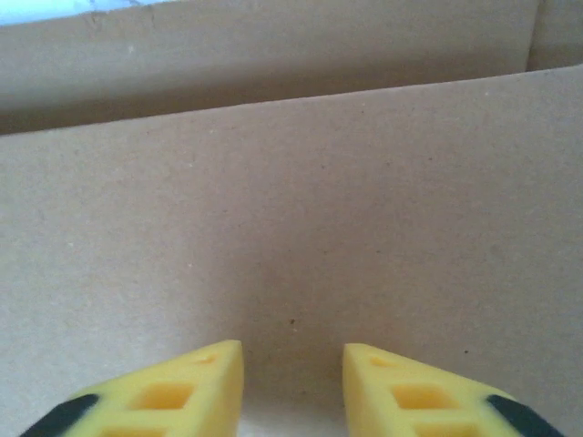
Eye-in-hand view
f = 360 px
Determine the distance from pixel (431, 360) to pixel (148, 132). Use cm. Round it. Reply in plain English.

They're about 9 cm apart.

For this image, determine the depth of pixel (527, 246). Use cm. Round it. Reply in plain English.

The camera is 9 cm from pixel (527, 246).

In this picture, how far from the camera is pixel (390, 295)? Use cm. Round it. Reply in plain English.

Looks like 9 cm.

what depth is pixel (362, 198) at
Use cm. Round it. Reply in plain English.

9 cm from the camera.

